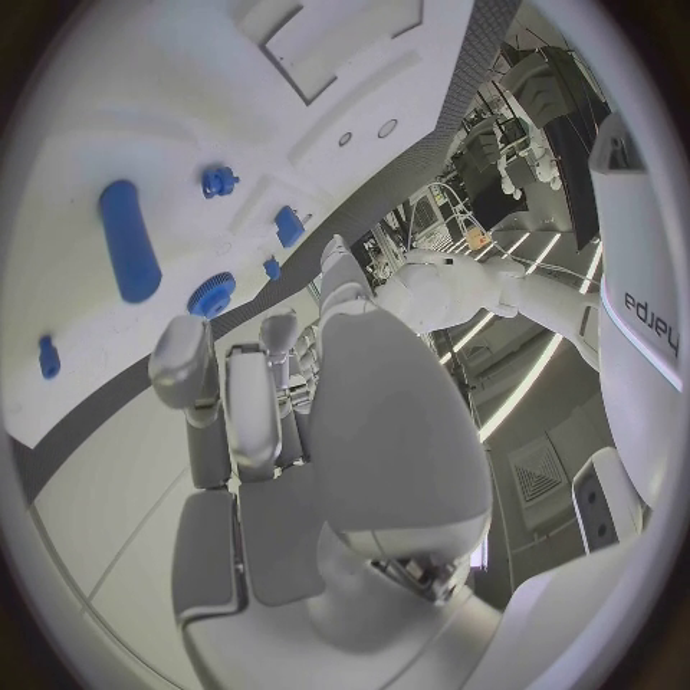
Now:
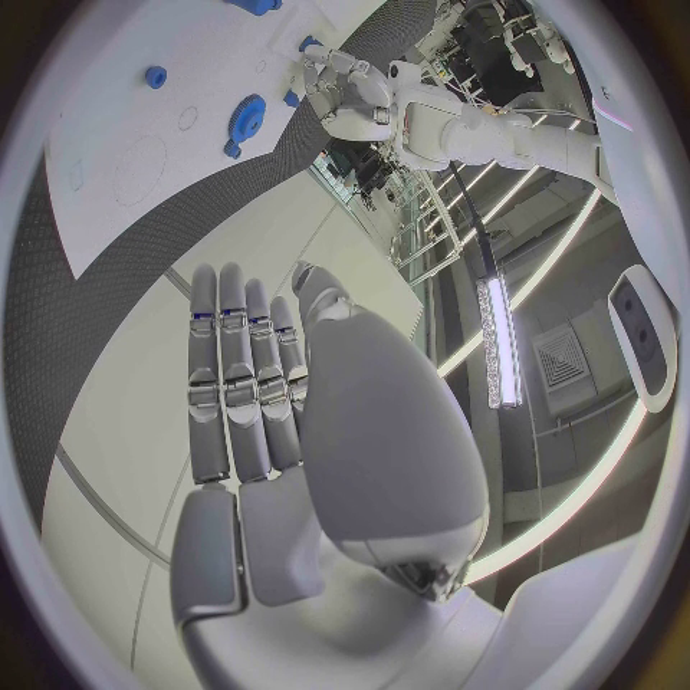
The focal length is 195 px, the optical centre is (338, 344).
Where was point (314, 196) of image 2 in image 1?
[301, 307]
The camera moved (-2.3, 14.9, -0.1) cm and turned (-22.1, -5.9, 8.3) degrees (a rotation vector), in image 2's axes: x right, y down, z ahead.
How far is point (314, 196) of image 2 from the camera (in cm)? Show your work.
Same point in image 1: (301, 307)
Lens distortion: too large to triangulate
Estimated depth ≈ 118.2 cm
